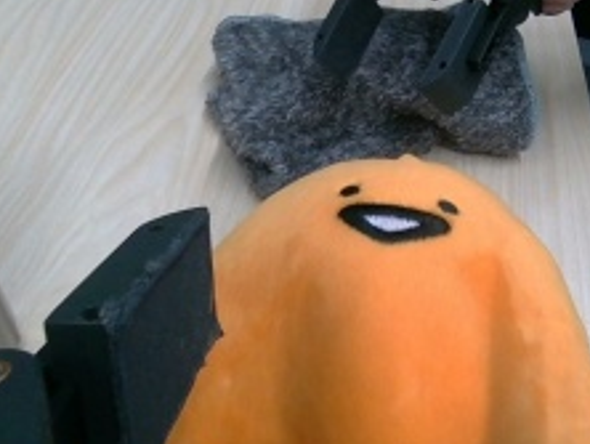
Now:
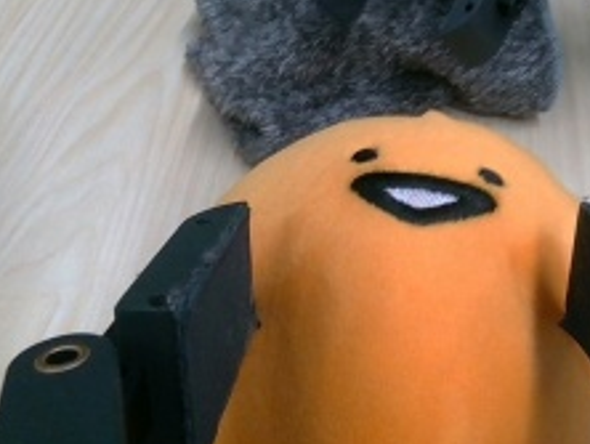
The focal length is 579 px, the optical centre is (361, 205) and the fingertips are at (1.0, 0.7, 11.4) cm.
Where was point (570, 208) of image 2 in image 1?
[518, 232]
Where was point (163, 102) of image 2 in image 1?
[186, 144]
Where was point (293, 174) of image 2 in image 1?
[294, 205]
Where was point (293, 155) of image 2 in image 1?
[295, 191]
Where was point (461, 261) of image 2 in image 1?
[418, 268]
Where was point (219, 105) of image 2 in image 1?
[235, 146]
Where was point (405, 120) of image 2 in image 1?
[384, 163]
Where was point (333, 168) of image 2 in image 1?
[324, 201]
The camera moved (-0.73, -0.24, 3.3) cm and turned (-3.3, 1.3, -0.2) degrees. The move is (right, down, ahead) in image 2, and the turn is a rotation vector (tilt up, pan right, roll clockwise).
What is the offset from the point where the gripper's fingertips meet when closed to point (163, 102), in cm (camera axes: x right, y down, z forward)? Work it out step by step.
Same point in image 1: (186, 144)
Lens distortion: small
With the camera's turn undone = (186, 144) rotated by (3.3, -1.3, 0.2) degrees = (170, 109)
Shift in x = 170 - 163 = 7 px, too small to triangulate
Estimated depth ≈ 27.2 cm
Right of the camera = (x - centre x) * depth / focal length = (163 - 361) * 27.2 / 579 = -9.3 cm
Down from the camera = (y - centre y) * depth / focal length = (102 - 205) * 27.2 / 579 = -4.8 cm
From the fingertips = (right, down, depth) - fingertips = (-9.3, -4.8, 27.2) - (1.0, 0.7, 11.4) = (-10.3, -5.5, 15.8) cm
Between the fingers? no
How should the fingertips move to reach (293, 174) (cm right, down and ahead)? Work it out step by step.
Same point in image 1: (294, 205)
Lens distortion: small, but there's too little parallax to triangulate reliably
Estimated depth ≈ 10.9 cm
Right of the camera = (x - centre x) * depth / focal length = (293 - 361) * 10.9 / 579 = -1.3 cm
Down from the camera = (y - centre y) * depth / focal length = (174 - 205) * 10.9 / 579 = -0.6 cm
From the fingertips = (right, down, depth) - fingertips = (-1.3, -0.6, 10.9) - (1.0, 0.7, 11.4) = (-2.3, -1.3, -0.5) cm
Between the fingers? maybe
